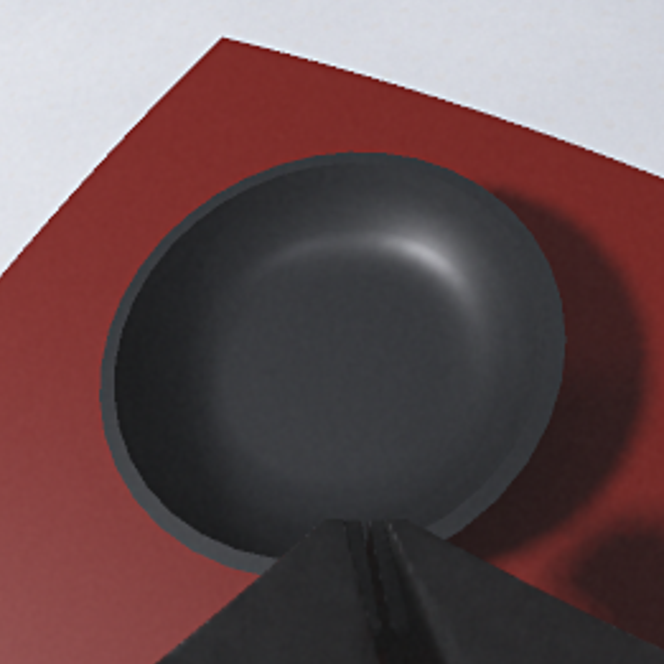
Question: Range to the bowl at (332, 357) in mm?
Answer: 137 mm

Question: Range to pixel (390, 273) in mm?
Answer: 143 mm

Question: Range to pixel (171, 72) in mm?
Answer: 200 mm

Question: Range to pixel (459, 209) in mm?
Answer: 134 mm

